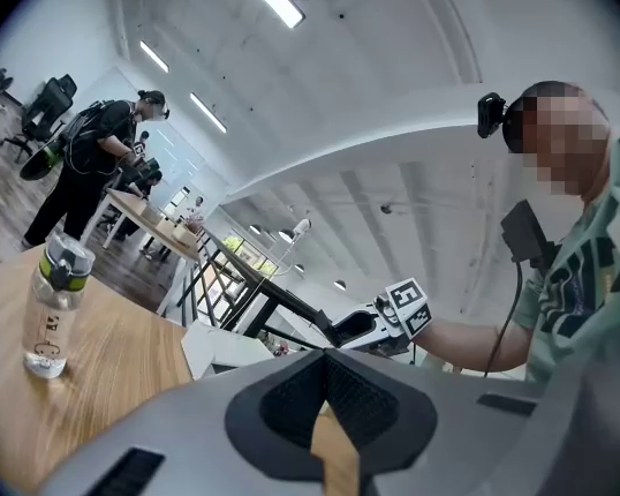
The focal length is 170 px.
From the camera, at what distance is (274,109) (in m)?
3.125

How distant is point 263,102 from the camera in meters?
3.102

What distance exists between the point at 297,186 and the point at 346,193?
5.070ft

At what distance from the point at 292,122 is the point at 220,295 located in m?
7.558

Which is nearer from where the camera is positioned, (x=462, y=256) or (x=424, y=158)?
(x=424, y=158)

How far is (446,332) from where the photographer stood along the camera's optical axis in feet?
0.915

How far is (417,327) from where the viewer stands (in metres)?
0.266

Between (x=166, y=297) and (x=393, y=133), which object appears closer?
(x=393, y=133)

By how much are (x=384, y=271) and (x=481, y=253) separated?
402.6 centimetres

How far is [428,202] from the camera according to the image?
2.736 m

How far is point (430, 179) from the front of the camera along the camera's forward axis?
7.776ft

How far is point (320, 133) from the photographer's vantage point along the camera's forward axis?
10.080 feet

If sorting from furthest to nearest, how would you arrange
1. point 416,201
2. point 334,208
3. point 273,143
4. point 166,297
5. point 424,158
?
point 334,208, point 273,143, point 416,201, point 166,297, point 424,158

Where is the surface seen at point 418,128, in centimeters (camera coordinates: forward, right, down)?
(83.2, 64.0, -72.9)

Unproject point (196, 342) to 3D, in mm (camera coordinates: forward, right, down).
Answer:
(336, -268, 215)

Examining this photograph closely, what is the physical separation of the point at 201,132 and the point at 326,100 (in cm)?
362.4

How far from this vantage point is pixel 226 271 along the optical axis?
7550 mm

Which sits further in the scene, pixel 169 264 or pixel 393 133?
pixel 169 264

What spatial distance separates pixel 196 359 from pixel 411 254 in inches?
201.01

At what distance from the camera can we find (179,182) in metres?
3.806

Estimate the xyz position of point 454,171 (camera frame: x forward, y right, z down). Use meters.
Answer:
(1.968, 2.063, -1.148)

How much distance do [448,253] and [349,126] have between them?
3.312 m

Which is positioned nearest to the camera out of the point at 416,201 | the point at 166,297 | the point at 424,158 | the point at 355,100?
the point at 424,158
